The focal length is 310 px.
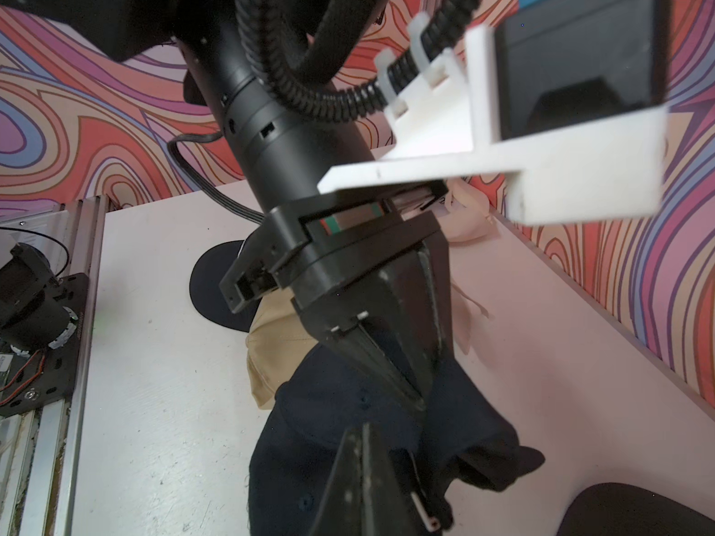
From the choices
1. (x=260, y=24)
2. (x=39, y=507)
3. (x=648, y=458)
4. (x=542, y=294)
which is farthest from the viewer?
(x=542, y=294)

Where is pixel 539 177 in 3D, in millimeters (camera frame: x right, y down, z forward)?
(43, -20, 71)

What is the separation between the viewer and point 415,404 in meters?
0.133

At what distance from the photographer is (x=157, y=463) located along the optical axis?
346 millimetres

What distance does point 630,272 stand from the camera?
0.461m

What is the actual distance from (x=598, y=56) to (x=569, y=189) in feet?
0.081

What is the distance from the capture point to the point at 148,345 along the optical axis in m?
0.434

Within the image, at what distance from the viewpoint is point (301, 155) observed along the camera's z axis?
0.412 feet

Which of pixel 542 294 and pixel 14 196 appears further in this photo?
pixel 14 196

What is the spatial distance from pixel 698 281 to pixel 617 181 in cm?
51.3

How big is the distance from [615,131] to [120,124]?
741 millimetres

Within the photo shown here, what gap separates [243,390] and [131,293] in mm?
249

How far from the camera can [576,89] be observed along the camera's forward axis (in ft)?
0.211

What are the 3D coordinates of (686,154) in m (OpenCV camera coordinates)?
(0.412, -0.132, 0.369)

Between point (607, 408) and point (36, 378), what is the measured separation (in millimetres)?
726

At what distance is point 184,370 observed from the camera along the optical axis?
412 mm

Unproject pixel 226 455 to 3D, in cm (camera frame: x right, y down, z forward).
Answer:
(-14.7, 19.8, 35.2)

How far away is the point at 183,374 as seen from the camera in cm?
40.9

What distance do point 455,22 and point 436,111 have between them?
0.067 ft

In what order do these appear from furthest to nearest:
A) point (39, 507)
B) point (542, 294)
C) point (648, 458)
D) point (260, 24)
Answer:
point (542, 294), point (648, 458), point (39, 507), point (260, 24)

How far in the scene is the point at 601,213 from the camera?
0.066 metres

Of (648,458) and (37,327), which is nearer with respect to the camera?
(648,458)

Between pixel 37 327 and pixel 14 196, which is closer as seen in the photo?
pixel 37 327
